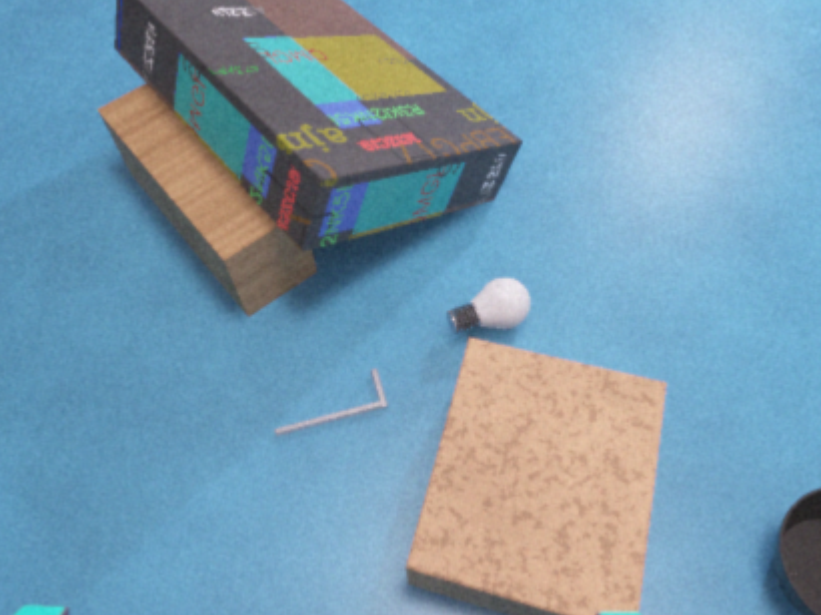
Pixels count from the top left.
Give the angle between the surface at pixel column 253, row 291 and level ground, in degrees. 90
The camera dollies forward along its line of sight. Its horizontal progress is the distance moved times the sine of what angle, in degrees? 32
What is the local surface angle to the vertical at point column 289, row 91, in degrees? 64
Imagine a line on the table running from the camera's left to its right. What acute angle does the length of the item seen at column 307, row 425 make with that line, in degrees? 16
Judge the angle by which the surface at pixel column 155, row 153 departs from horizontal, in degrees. 0
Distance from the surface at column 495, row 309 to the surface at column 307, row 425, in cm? 9.7
